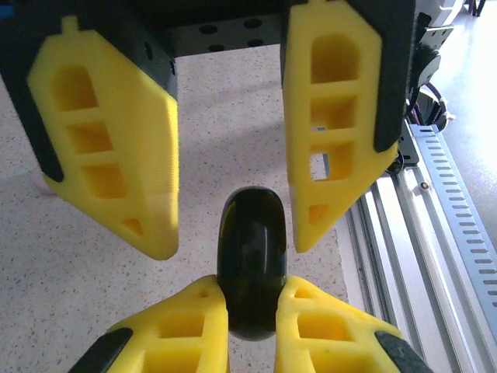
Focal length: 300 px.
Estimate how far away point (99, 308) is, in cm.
30.0
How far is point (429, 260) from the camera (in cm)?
32.4
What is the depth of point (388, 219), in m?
0.35
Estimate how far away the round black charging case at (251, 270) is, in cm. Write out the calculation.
Physical size ≈ 4.4 cm
Endpoints: (251, 186), (251, 340)
Apparent size = 340 − 186 = 154 px
Distance = focal length × physical size / apparent size = 300 × 4.4 / 154 = 8.6 cm
